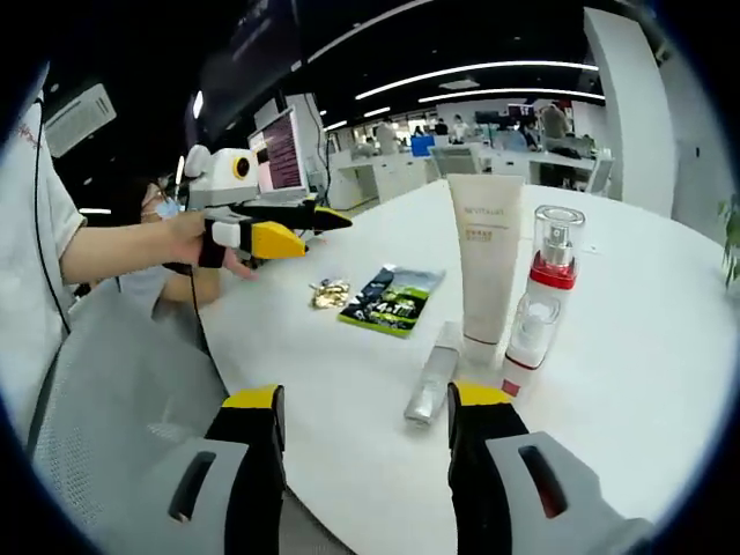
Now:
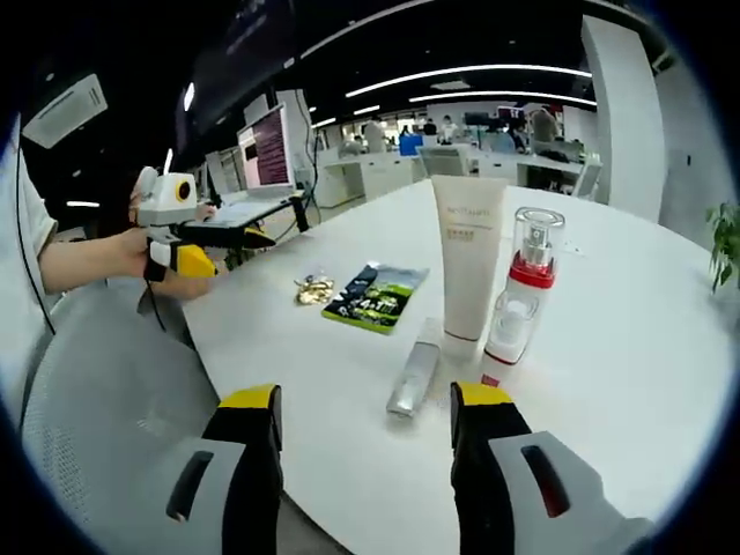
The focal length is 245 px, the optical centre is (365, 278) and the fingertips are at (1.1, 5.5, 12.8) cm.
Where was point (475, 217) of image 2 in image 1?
[493, 217]
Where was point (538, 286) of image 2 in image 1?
[559, 287]
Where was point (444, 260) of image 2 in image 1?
[462, 262]
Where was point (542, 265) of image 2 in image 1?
[563, 265]
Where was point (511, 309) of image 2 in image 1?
[533, 312]
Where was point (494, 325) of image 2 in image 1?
[515, 329]
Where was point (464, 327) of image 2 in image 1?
[483, 331]
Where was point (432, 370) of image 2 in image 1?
[450, 376]
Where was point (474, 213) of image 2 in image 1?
[492, 212]
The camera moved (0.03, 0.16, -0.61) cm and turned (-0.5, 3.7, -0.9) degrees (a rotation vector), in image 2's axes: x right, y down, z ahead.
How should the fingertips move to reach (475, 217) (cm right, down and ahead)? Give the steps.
In image 1: (493, 217)
Lens distortion: too large to triangulate
Estimated depth ~ 17.2 cm
Right of the camera ~ 8.5 cm
Down from the camera ~ -4.7 cm
From the fingertips = (right, down, depth) - fingertips = (8.5, -4.7, 17.2) - (1.1, 5.5, 12.8) = (7.4, -10.2, 4.4) cm
Between the fingers? no
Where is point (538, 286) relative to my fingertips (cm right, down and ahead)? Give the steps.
In image 1: (559, 287)
Lens distortion: too large to triangulate
Estimated depth ~ 14.5 cm
Right of the camera ~ 12.5 cm
Down from the camera ~ 0.5 cm
From the fingertips = (right, down, depth) - fingertips = (12.5, 0.5, 14.5) - (1.1, 5.5, 12.8) = (11.4, -5.0, 1.7) cm
Between the fingers? no
